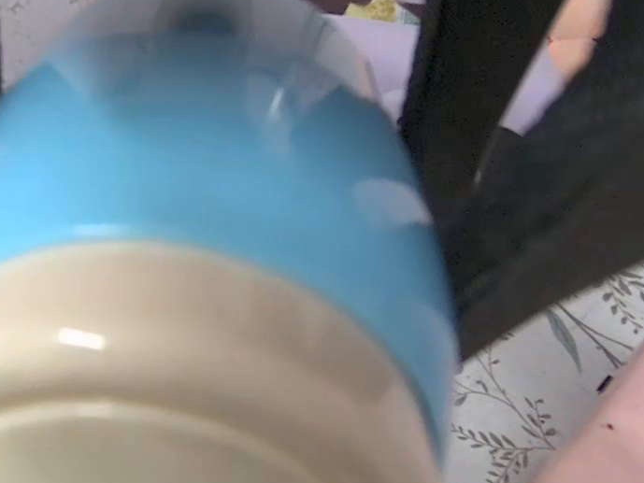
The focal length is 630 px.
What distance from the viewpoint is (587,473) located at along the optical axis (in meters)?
0.21

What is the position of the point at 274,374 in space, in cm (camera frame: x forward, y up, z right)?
(4.1, -0.8, -0.3)

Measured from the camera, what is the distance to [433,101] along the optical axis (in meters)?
0.09

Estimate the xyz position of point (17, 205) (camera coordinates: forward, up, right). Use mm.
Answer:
(45, 3, -23)

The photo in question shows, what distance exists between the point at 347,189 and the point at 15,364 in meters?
0.03

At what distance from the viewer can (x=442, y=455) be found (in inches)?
2.21

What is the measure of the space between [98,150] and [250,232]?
0.045 feet

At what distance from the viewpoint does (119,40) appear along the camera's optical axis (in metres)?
0.06

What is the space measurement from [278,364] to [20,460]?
0.02 m

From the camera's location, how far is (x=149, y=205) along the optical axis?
4.5 cm

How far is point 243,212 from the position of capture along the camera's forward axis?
47 millimetres

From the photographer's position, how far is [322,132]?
0.194 ft

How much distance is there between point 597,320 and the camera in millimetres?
356

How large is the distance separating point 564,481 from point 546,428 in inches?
3.25

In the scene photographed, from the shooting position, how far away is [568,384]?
1.041 ft

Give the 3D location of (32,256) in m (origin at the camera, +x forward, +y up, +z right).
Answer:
(0.042, -0.001, -0.021)
